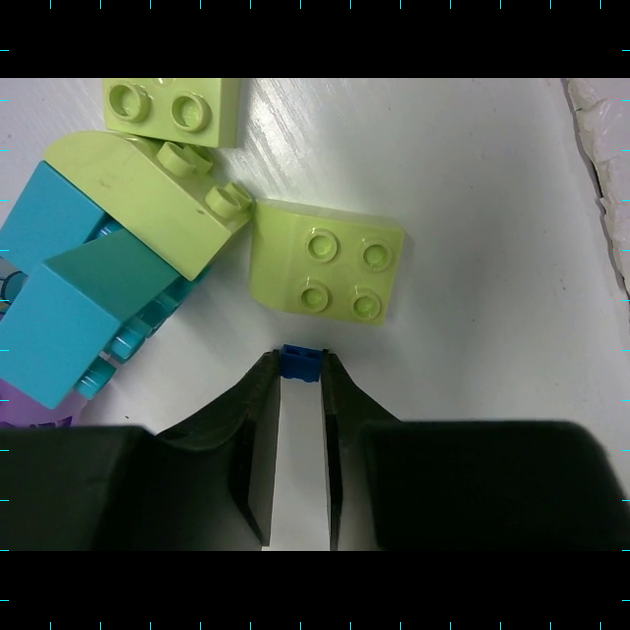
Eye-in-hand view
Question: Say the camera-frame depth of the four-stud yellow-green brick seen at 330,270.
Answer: The four-stud yellow-green brick seen at 330,270 is at a depth of 11.6 centimetres.

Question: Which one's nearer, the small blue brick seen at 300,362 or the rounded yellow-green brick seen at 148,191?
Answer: Looking at the small blue brick seen at 300,362 and the rounded yellow-green brick seen at 148,191, what sits nearer the lens is the rounded yellow-green brick.

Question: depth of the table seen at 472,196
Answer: Looking through the camera, the table seen at 472,196 is about 12.4 centimetres away.

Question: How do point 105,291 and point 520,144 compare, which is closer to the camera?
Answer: Between point 105,291 and point 520,144, the lens is nearest to point 105,291.

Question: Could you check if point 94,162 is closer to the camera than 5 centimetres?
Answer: No

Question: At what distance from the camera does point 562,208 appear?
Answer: Judging by eye, point 562,208 is 12.3 centimetres from the camera.

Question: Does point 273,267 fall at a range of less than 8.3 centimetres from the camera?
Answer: No

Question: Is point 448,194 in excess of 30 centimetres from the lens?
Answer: No

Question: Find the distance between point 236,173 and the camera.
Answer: Looking through the camera, point 236,173 is about 12.4 centimetres away.

